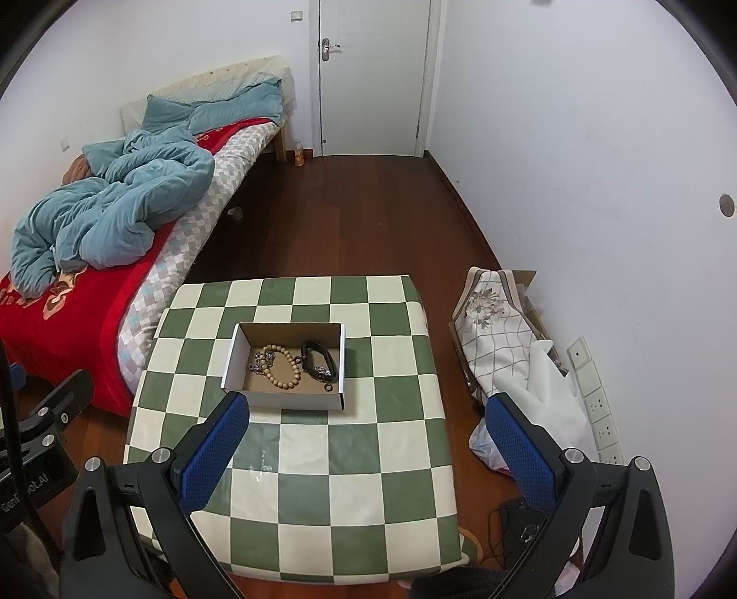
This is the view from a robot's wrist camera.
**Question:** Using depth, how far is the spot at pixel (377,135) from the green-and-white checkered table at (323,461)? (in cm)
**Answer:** 233.6 cm

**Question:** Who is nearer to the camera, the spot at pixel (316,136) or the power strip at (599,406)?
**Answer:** The power strip at (599,406)

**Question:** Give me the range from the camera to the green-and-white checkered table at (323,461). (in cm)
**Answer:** 37.6 cm

